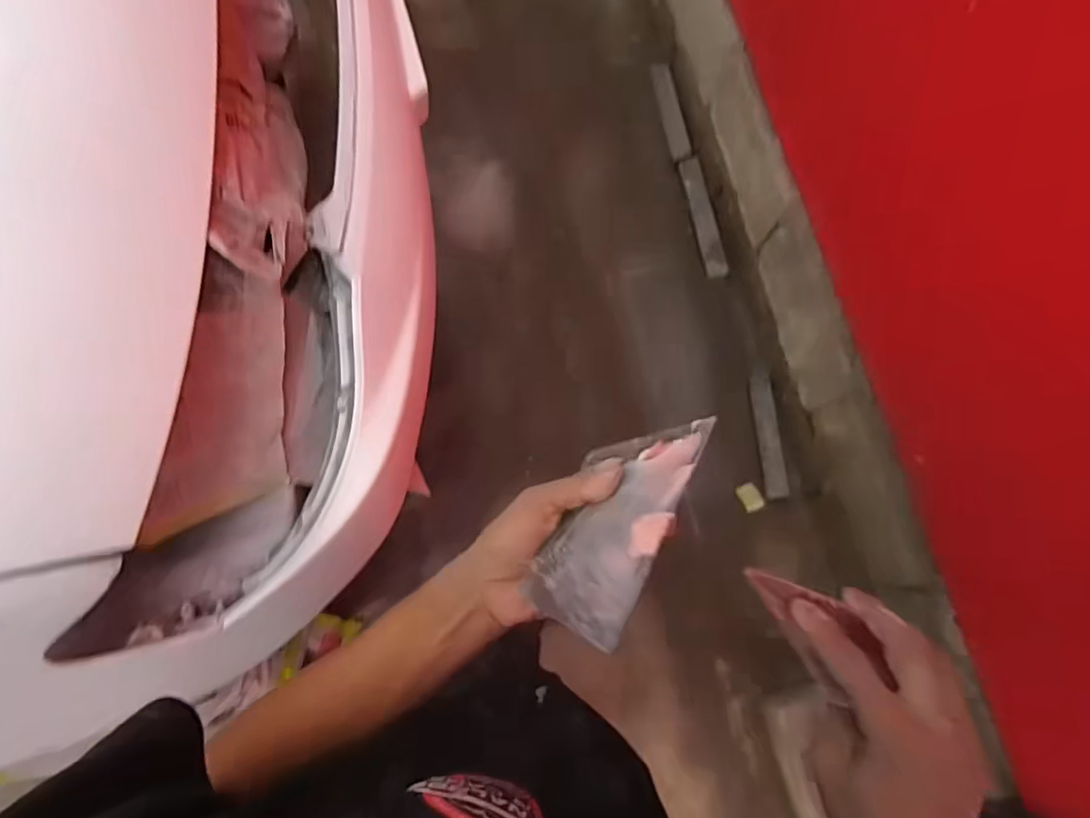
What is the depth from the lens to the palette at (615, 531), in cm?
36.9
